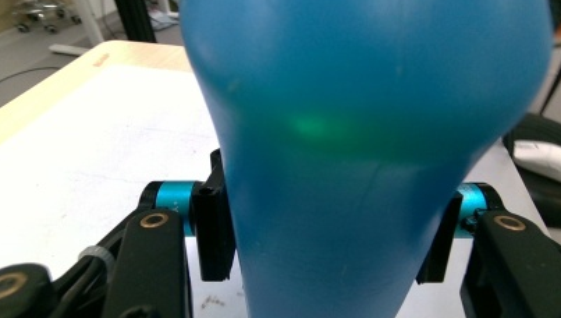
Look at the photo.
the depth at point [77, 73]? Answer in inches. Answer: 16.8
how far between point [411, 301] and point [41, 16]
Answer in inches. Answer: 87.5
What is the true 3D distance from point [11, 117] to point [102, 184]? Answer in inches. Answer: 7.7
